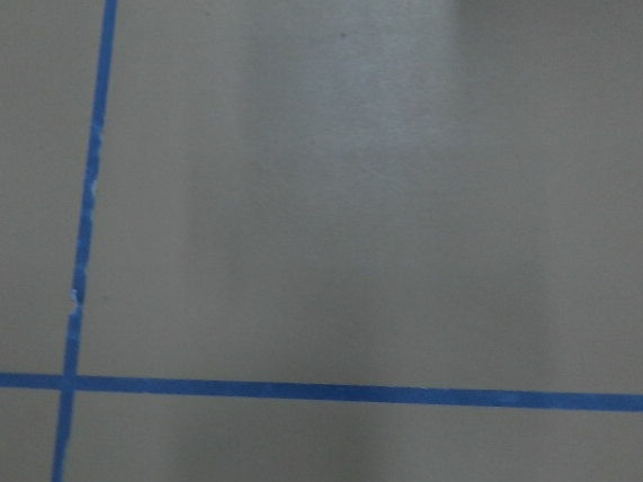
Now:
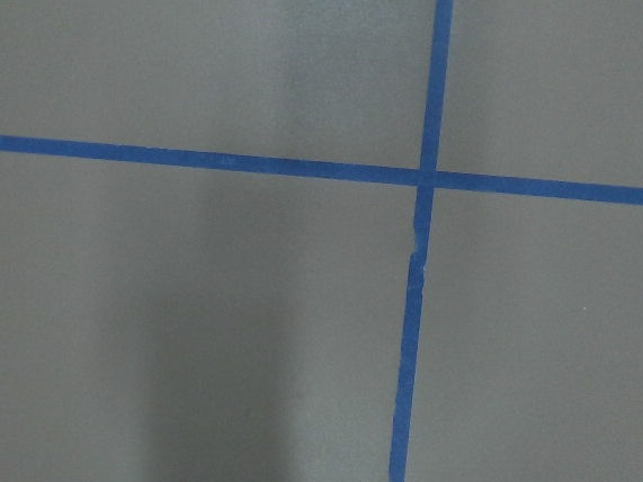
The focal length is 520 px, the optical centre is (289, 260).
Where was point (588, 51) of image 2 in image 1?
out of view
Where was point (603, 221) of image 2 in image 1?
out of view
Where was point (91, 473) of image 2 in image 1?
out of view
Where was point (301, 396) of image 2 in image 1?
out of view
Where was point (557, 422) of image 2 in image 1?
out of view
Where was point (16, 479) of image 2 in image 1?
out of view
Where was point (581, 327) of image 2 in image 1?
out of view
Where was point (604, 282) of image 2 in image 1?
out of view
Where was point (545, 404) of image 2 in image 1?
out of view
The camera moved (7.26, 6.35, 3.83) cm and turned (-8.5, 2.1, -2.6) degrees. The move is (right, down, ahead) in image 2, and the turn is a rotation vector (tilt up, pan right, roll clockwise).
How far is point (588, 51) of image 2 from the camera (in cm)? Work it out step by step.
Match in image 1: out of view, so can't triangulate
Estimated depth ≈ 30.7 cm
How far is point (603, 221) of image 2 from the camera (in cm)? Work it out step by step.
Match in image 1: out of view, so can't triangulate
Estimated depth ≈ 31.0 cm
